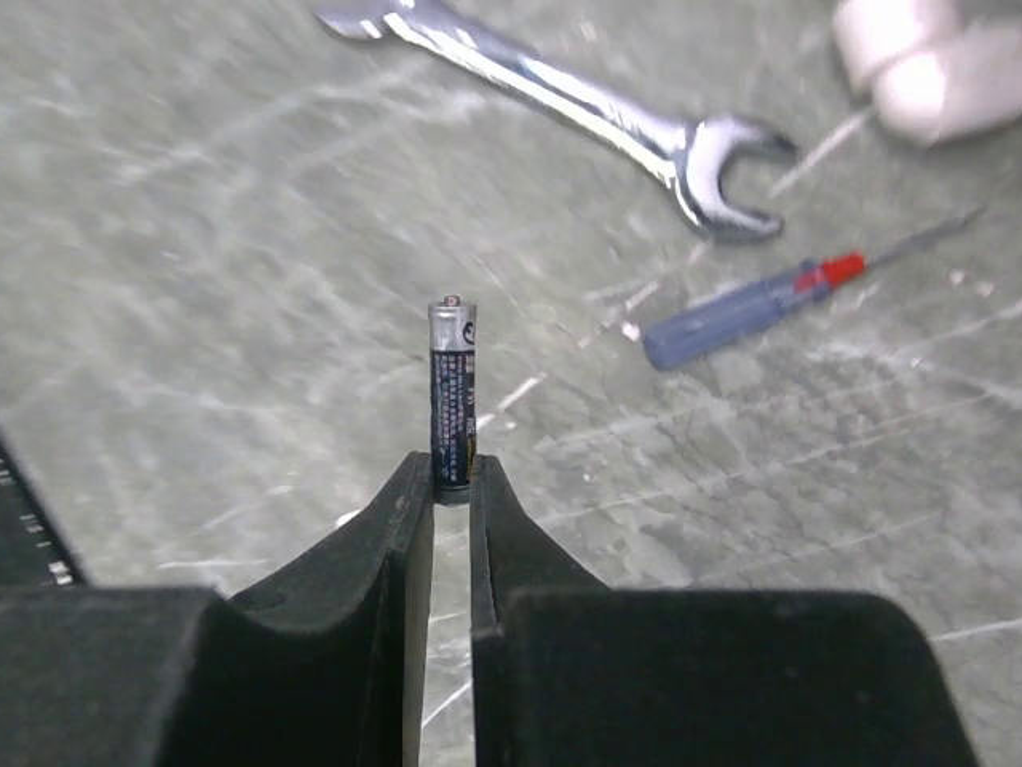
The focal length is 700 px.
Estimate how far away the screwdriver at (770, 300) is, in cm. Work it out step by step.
True size ≈ 13.7 cm
Edges: (645, 354), (983, 210)
Size in pixels = √((983 − 645)² + (354 − 210)²) = 367 px
Depth = focal length × true size ÷ size in pixels = 700 × 13.7 ÷ 367 = 26.1 cm
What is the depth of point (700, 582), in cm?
26.6
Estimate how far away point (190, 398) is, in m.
0.309
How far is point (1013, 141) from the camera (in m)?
0.258
